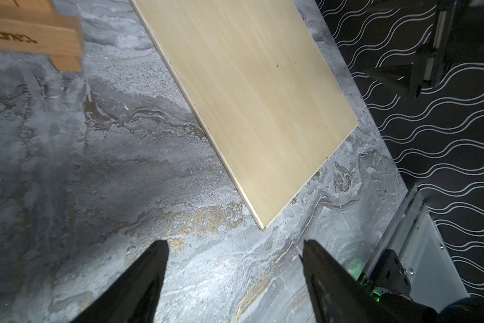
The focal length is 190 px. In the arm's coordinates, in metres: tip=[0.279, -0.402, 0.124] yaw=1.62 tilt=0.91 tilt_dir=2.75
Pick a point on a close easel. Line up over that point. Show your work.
Close easel: pixel (18, 22)
Going straight down, the gripper lands at: (184, 234)
Offset right in the picture ~ -0.132 m
Offset up in the picture ~ 0.128 m
Picture right, in the arm's axes = (cos(yaw), sin(yaw)) = (cos(1.62), sin(1.62)) = (-0.049, 0.999)
Picture up, in the arm's axes = (-sin(yaw), cos(yaw)) = (-0.999, -0.049)
Move = offset right * picture right + offset up * picture up = -0.132 * (-0.049, 0.999) + 0.128 * (-0.999, -0.049) = (-0.121, -0.138) m
Goal = tip + move = (0.279, -0.402) + (-0.121, -0.138) = (0.158, -0.540) m
Distance to move = sqrt((-0.121)**2 + (-0.138)**2) = 0.184 m
Lined up before moving (within 0.02 m)? 0.184 >= 0.02, so no
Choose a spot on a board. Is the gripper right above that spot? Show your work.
Board: pixel (236, 45)
Going straight down, the gripper lands at: (184, 234)
Offset right in the picture ~ 0.054 m
Offset up in the picture ~ 0.240 m
Picture right, in the arm's axes = (cos(yaw), sin(yaw)) = (cos(1.62), sin(1.62)) = (-0.049, 0.999)
Picture up, in the arm's axes = (-sin(yaw), cos(yaw)) = (-0.999, -0.049)
Move = offset right * picture right + offset up * picture up = 0.054 * (-0.049, 0.999) + 0.240 * (-0.999, -0.049) = (-0.242, 0.042) m
Goal = tip + move = (0.279, -0.402) + (-0.242, 0.042) = (0.037, -0.360) m
Distance to move = sqrt((-0.242)**2 + 0.042**2) = 0.246 m
Lined up (within 0.02 m)? 0.246 >= 0.02, so no
